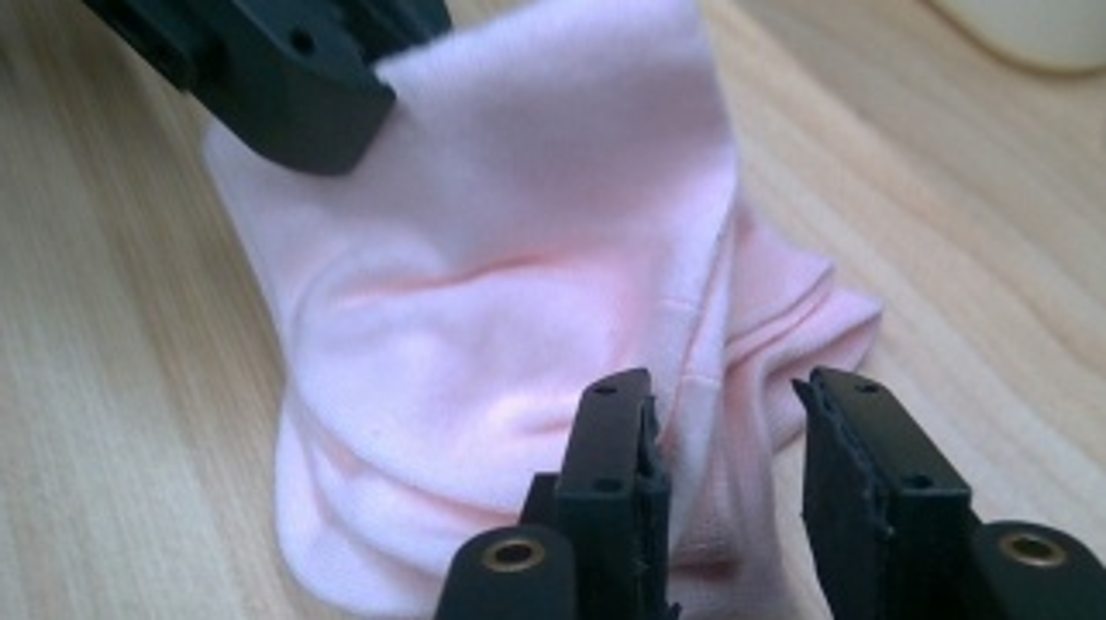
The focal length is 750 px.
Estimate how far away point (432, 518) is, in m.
0.095
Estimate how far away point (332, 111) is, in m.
0.095
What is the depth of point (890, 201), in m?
0.158
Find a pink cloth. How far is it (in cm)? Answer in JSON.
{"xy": [539, 249], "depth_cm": 10.3}
